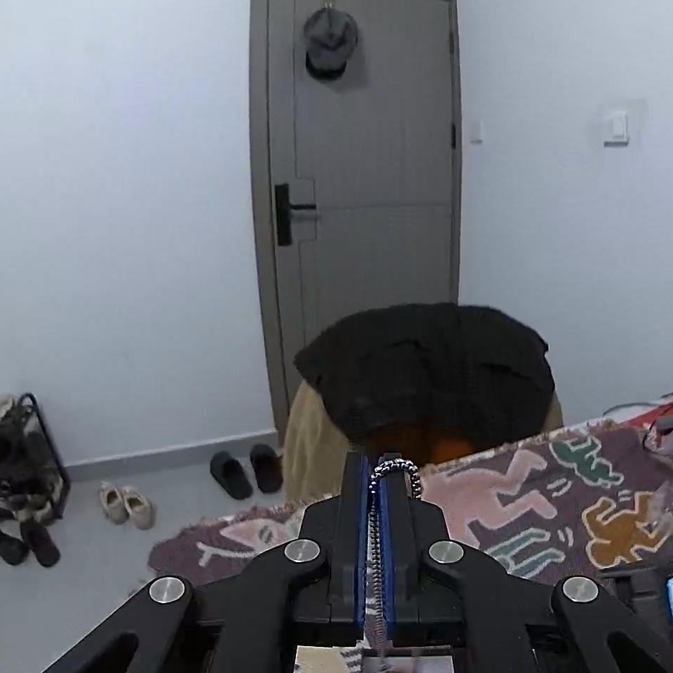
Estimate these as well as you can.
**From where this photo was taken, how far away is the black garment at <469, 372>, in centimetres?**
76.9 cm

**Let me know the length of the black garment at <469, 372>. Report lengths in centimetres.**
48.5 cm

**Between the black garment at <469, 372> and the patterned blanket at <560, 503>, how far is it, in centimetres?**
29.9 cm

